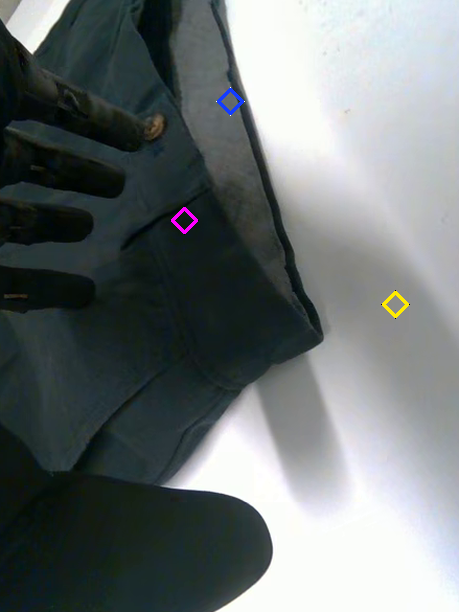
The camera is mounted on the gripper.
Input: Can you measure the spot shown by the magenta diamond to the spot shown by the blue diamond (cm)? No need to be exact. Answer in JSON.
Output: {"result_cm": 8}
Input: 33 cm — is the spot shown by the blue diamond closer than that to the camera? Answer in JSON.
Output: {"result": true}
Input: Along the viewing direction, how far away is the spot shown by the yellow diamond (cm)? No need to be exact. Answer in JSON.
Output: {"result_cm": 14}
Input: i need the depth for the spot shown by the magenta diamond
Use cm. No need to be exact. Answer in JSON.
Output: {"result_cm": 19}
